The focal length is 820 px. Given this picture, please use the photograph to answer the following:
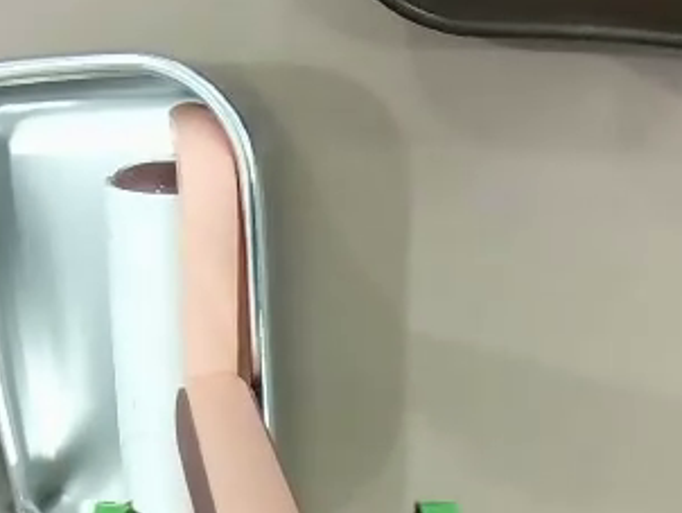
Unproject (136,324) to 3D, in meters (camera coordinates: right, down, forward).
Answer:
(-0.051, 0.017, 0.202)

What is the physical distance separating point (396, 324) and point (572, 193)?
2.49 inches

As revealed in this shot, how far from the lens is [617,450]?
235 millimetres

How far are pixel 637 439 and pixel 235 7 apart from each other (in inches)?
6.76

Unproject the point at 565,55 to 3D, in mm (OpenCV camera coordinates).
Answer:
(60, -54, 210)

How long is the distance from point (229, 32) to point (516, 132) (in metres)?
0.08

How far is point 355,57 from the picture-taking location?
0.22m

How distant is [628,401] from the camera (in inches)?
9.09

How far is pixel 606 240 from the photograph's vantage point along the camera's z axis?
22.0 cm

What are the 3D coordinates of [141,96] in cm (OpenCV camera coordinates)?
(-5.6, -4.7, 22.7)

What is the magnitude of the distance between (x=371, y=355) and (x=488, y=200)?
0.06m

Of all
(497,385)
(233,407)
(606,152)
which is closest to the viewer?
(233,407)

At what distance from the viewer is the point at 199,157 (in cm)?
18.2

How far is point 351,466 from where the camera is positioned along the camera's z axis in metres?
0.25

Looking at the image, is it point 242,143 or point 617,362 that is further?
point 617,362

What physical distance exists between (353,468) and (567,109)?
127mm

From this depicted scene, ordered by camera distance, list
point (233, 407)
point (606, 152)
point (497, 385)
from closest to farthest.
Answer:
point (233, 407)
point (606, 152)
point (497, 385)

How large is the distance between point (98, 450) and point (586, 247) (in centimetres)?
17.4

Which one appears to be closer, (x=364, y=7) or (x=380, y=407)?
(x=364, y=7)

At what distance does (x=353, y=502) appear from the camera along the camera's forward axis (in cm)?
25.7

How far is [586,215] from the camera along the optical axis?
22.0 centimetres

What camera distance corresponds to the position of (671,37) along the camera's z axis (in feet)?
0.58
